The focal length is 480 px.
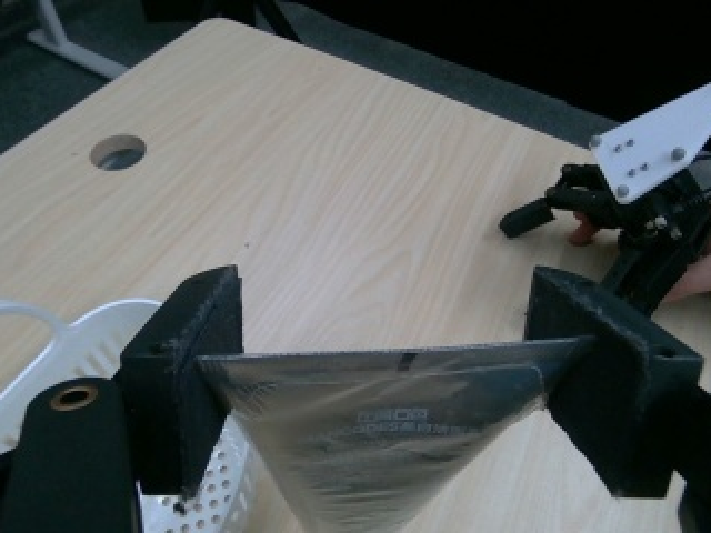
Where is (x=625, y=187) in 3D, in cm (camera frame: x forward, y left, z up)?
(28.8, -16.0, 4.7)

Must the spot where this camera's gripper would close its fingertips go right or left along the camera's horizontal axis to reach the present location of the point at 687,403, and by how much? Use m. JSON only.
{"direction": "right", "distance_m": 0.040}

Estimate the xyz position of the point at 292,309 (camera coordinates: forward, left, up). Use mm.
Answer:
(356, 47, -32)

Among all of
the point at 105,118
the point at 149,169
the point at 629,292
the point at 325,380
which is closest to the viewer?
the point at 325,380

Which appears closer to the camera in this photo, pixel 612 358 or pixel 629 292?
pixel 612 358

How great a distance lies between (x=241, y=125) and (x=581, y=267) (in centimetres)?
33.8

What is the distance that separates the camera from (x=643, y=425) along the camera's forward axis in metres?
0.07

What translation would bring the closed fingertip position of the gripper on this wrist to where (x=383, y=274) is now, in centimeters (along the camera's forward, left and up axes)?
(26.8, -1.5, 0.1)

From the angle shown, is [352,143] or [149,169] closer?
[149,169]

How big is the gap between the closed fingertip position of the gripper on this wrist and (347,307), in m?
0.25

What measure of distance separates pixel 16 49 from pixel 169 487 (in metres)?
2.10

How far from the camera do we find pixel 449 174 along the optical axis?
17.91 inches

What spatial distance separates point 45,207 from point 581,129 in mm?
1541

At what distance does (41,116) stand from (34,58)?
0.33m

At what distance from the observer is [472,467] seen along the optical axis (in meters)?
0.30

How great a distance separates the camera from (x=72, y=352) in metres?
0.23

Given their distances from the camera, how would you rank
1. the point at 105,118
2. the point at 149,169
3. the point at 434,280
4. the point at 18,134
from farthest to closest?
1. the point at 18,134
2. the point at 105,118
3. the point at 149,169
4. the point at 434,280

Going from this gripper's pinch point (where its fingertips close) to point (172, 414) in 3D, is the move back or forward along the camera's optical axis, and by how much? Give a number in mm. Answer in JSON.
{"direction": "back", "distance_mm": 46}

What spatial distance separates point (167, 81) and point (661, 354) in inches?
21.38

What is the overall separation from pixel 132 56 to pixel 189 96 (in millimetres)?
1427

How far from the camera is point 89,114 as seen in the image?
46.6 cm

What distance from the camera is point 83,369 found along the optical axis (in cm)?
23.9

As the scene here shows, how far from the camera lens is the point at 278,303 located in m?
0.36

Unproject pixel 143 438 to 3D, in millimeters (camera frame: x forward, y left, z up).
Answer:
(69, 31, -25)

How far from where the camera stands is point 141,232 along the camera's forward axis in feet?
1.27

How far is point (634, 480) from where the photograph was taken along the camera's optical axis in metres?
0.07

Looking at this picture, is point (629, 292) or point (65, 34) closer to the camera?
point (629, 292)
